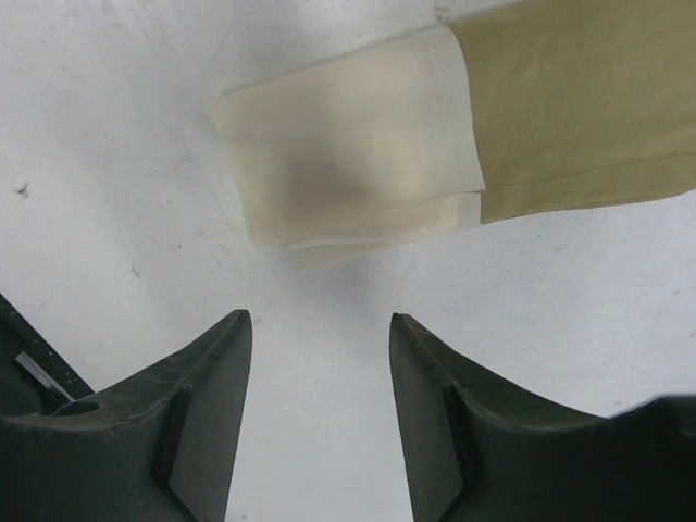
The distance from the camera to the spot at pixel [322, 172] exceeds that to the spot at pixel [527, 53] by twenty-seven millimetres.
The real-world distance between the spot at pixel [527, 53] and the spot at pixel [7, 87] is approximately one hundred sixty-four millimetres.
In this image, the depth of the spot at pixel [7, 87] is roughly one hundred forty-two millimetres.
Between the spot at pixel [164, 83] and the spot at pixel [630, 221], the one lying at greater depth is the spot at pixel [630, 221].
